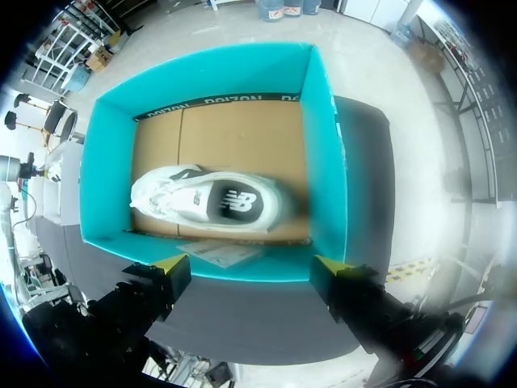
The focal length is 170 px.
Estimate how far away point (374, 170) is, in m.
0.284
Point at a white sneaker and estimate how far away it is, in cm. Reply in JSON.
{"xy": [221, 201], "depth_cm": 25.0}
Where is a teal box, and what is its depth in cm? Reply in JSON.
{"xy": [289, 69], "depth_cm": 20.4}
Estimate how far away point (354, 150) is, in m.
0.289
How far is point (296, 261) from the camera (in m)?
0.198
